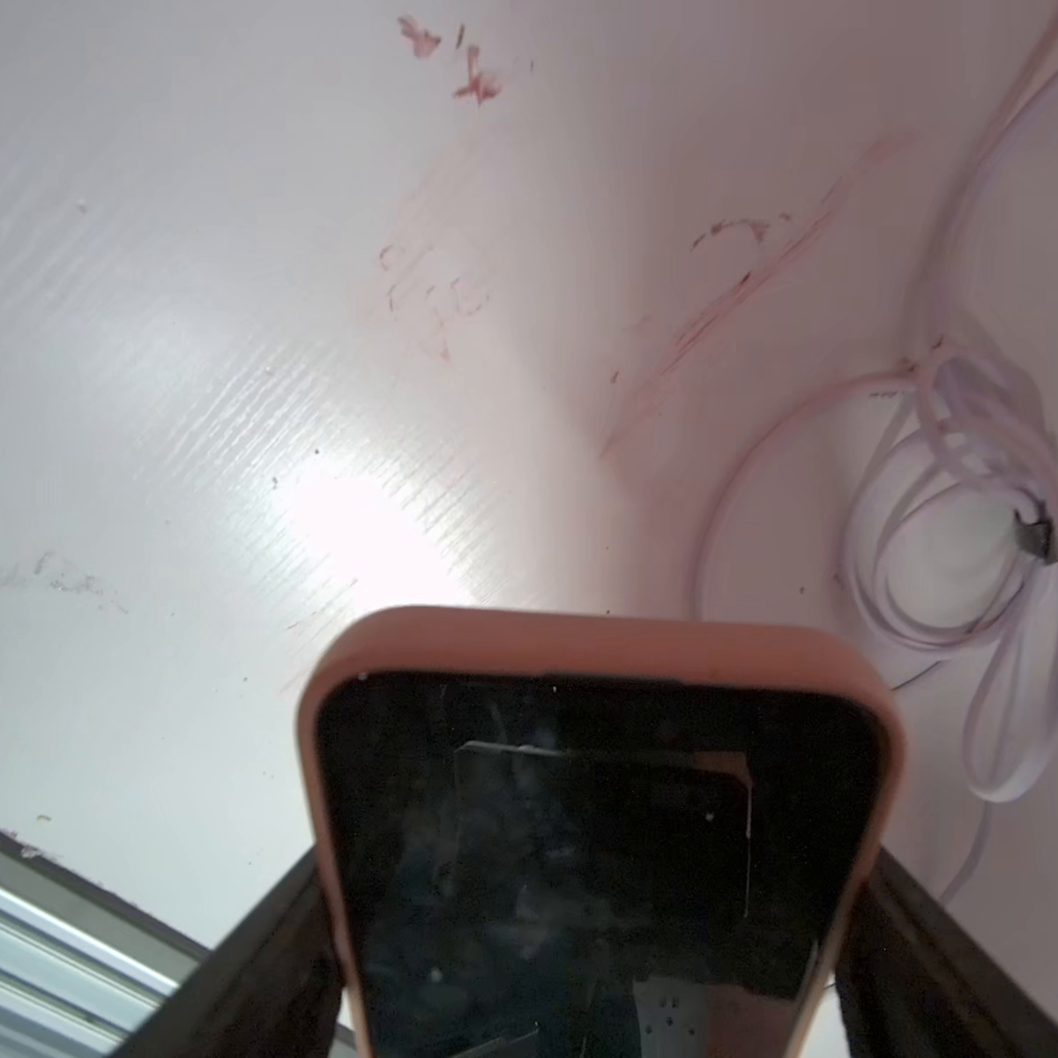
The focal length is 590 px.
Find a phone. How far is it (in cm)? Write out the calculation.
Location: (527, 758)
Opposite edges: (315, 833), (879, 833)
Size in the image = 879 - 315 = 564 px
Actual size ≈ 8.0 cm
Distance = focal length × actual size / size in the image = 590 × 8.0 / 564 = 8.4 cm
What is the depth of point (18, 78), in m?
0.136
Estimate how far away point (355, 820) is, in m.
0.085
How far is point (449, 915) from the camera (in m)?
0.094
